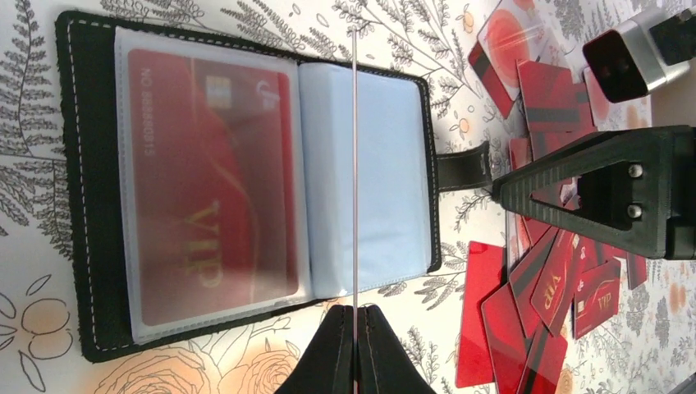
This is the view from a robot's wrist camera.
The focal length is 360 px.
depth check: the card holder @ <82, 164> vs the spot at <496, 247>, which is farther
The spot at <496, 247>.

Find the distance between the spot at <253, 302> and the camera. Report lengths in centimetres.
13.0 cm.

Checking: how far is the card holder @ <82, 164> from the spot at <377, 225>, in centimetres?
10.8 cm.

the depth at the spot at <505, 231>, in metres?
0.240 m.

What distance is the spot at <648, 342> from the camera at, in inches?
15.8 in.

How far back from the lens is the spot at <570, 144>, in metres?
0.221 m.

